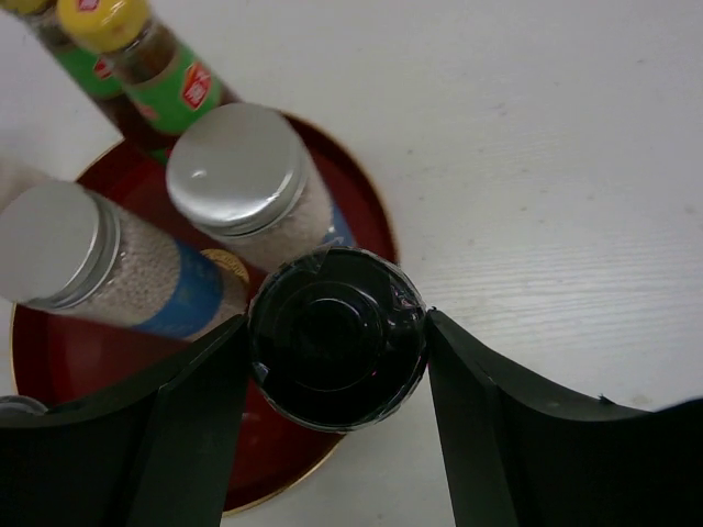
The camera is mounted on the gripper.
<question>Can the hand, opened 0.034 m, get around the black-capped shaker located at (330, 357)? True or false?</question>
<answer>False.</answer>
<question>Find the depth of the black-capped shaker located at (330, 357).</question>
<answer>Depth: 0.129 m.</answer>
